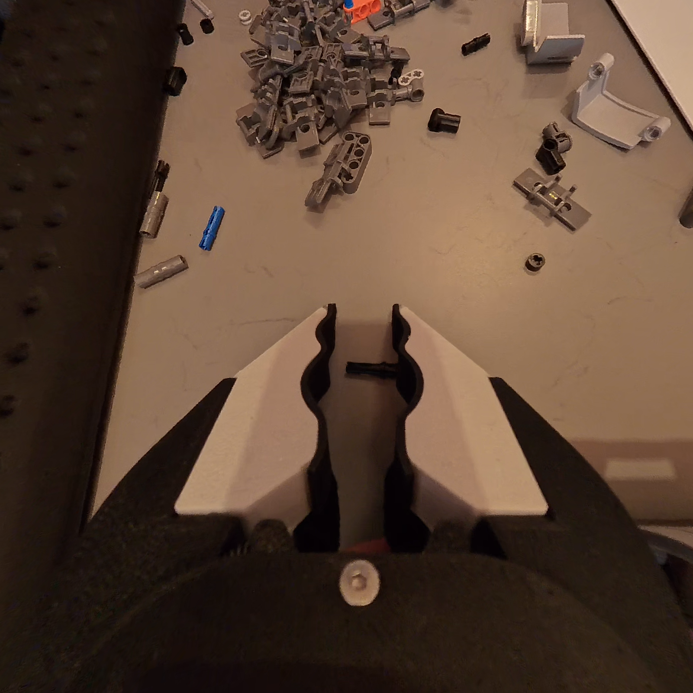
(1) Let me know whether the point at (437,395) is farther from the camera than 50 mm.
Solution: yes
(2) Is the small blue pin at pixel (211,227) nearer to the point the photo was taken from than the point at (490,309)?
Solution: no
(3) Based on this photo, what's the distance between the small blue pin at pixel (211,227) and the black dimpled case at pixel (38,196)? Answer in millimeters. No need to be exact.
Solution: roughly 82 mm
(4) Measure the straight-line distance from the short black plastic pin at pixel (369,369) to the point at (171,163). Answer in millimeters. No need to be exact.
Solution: roughly 163 mm
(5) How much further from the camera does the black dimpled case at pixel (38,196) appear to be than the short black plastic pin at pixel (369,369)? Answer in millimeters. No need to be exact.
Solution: roughly 25 mm
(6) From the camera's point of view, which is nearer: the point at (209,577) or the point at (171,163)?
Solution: the point at (209,577)
